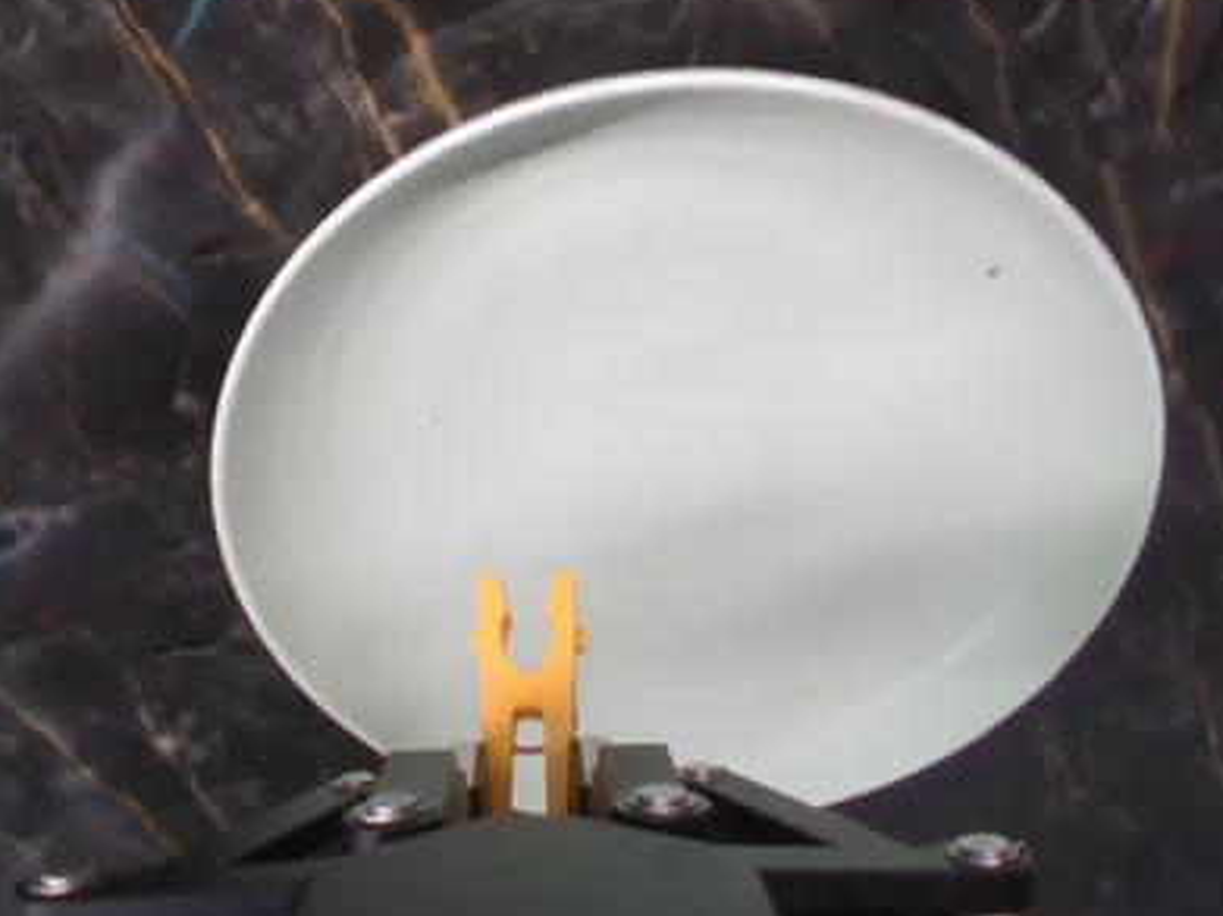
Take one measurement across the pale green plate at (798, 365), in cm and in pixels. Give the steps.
Actual span ≈ 19.1 cm
Edge pixels: (231, 366), (1158, 484)
Span in the image = √((1158 - 231)² + (484 - 366)²) = 934 px
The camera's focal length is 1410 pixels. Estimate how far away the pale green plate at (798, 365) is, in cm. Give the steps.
Depth = focal length · actual span / span in the image = 1410 · 19.1 / 934 = 28.8 cm
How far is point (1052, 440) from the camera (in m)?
0.310
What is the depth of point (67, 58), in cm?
27.5
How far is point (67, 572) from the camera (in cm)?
34.5
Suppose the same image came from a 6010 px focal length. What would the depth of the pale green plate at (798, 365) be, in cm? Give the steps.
Depth = focal length · actual span / span in the image = 6010 · 19.1 / 934 = 122.9 cm
